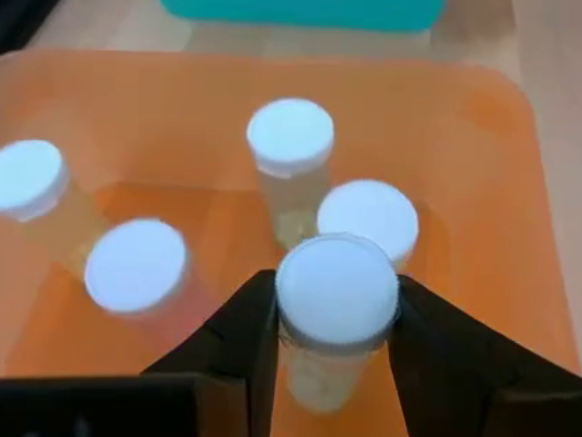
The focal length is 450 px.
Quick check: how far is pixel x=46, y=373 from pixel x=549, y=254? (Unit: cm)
Roughly 16.8 centimetres.

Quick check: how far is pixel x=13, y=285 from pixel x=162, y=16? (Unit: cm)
Roughly 19.1 centimetres.

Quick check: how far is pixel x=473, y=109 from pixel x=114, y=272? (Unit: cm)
Roughly 11.6 centimetres.

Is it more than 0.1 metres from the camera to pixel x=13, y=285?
Yes

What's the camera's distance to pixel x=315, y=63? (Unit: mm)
Somewhere near 145 millimetres.

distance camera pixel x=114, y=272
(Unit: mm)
It's 116 millimetres away.

